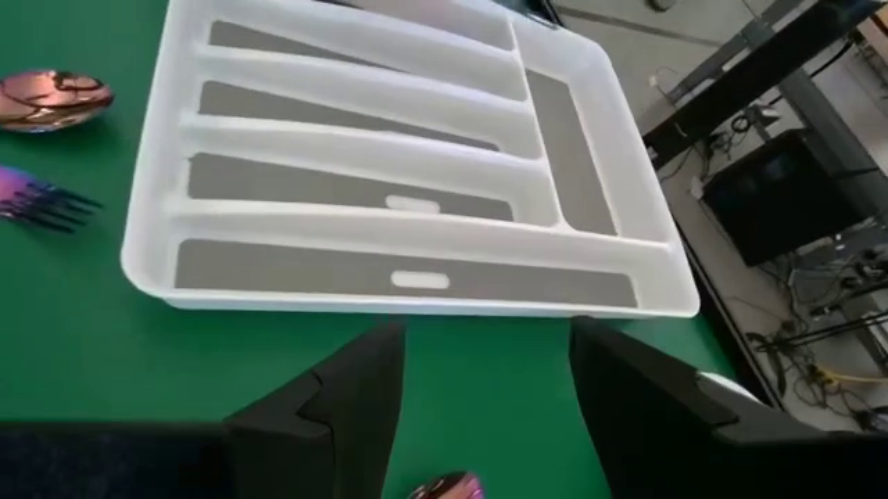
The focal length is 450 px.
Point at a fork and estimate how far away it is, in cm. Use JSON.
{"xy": [40, 194], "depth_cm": 22.4}
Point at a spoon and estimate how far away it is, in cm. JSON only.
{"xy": [50, 96], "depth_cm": 23.0}
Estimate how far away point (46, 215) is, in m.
0.222
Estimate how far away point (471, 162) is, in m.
0.337
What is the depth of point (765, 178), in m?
2.050
